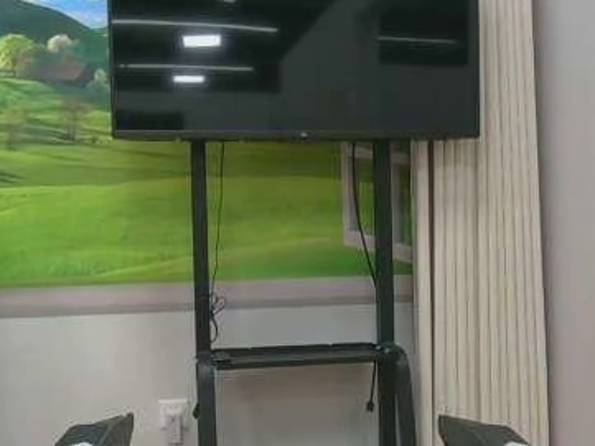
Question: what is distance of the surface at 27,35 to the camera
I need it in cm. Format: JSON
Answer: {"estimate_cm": 181.4}

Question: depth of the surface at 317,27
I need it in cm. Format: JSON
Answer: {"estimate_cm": 169.3}

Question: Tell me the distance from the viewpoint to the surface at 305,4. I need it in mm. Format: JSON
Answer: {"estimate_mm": 1686}

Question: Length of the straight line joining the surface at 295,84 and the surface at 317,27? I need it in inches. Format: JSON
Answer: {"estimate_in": 6.1}

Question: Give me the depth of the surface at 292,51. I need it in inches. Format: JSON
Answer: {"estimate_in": 66.1}

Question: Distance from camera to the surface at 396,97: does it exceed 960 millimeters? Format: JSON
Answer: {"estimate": true}

